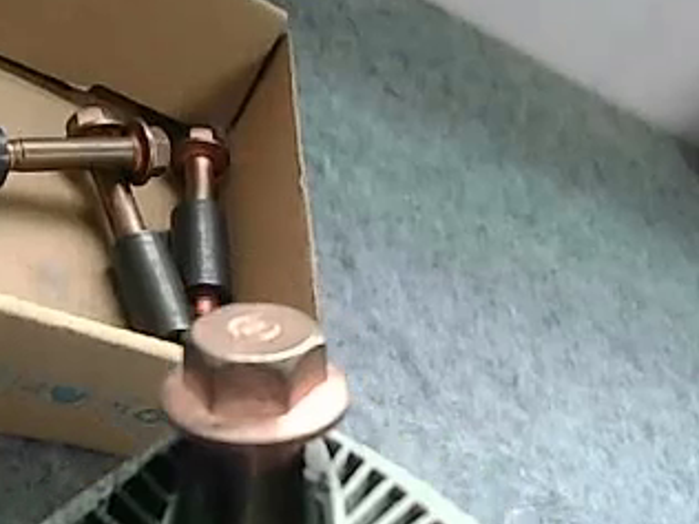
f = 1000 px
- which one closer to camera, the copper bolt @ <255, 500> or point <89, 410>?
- Comparing the copper bolt @ <255, 500> with point <89, 410>, the nearer to the camera is the copper bolt @ <255, 500>.
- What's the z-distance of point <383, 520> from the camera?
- Along the camera's viewing axis, point <383, 520> is 10.5cm out.
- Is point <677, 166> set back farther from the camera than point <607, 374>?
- yes
